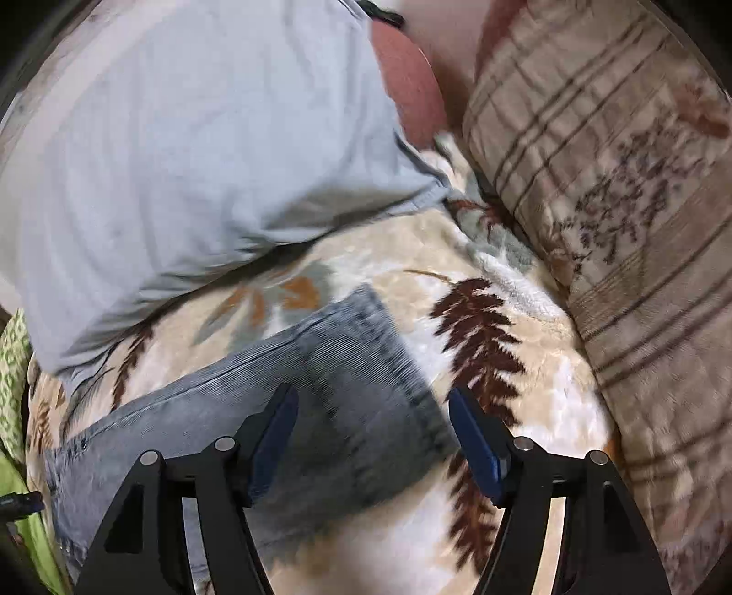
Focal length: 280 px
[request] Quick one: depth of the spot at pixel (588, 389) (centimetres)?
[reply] 14.9
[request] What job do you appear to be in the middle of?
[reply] I seem to be handling or folding a piece of clothing on a soft, patterned surface.
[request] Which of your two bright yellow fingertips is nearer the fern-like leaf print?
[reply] The right one, but they're dark blue.
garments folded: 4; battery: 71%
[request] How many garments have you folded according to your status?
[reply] My status says I have folded 4 garments.
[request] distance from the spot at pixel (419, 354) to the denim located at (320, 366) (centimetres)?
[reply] 7.0
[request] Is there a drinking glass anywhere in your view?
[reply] No, I don't see a drinking glass.
